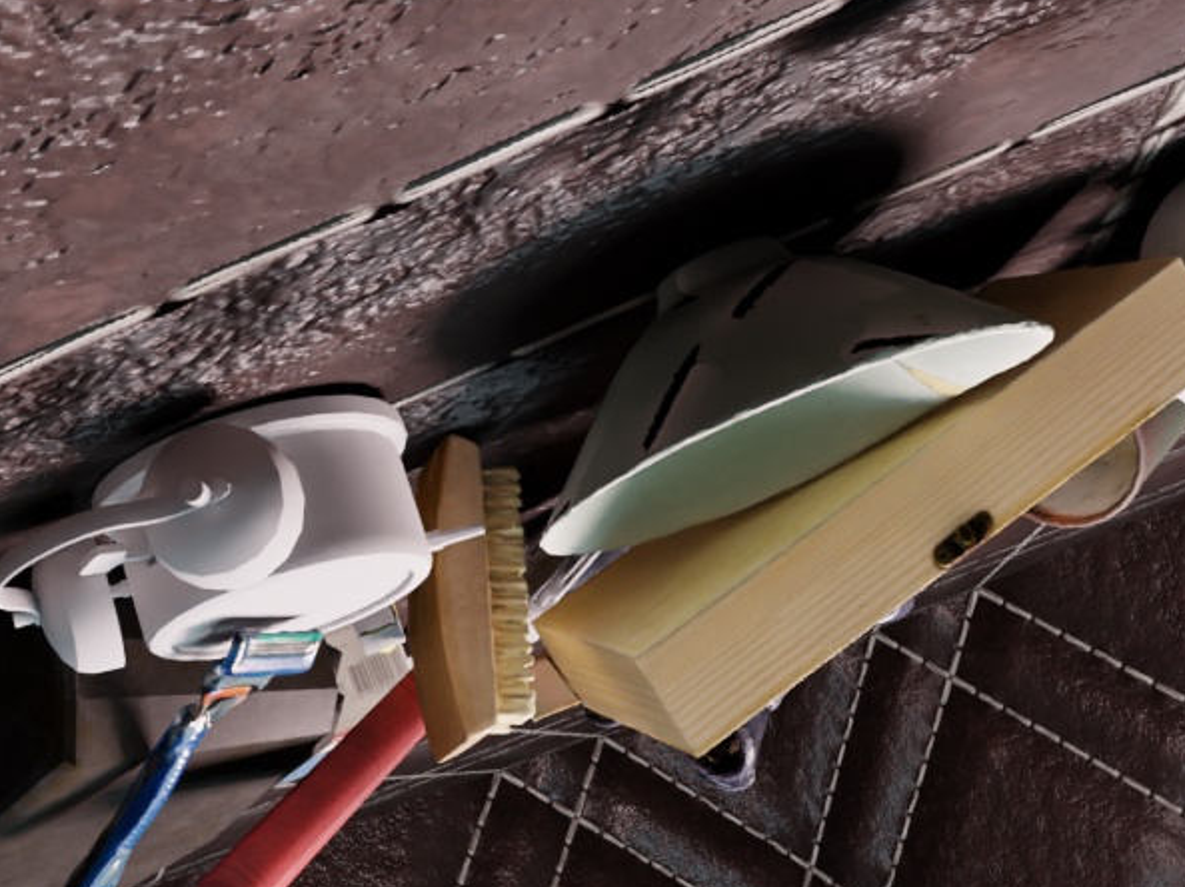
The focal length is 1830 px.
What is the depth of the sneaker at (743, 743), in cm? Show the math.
Opposite edges: (535, 589), (754, 781)
Real span across the line of sight ≈ 15.5 cm
Span in the image = sqrt((754 - 535)^2 + (781 - 589)^2) = 291 px
Depth = focal length * real span / span in the image = 1830 * 15.5 / 291 = 97.5 cm
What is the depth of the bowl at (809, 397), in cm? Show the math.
Opposite edges: (543, 553), (1020, 316)
Real span across the line of sight ≈ 17.0 cm
Span in the image = sqrt((1020 - 543)^2 + (553 - 316)^2) = 533 px
Depth = focal length * real span / span in the image = 1830 * 17.0 / 533 = 58.4 cm
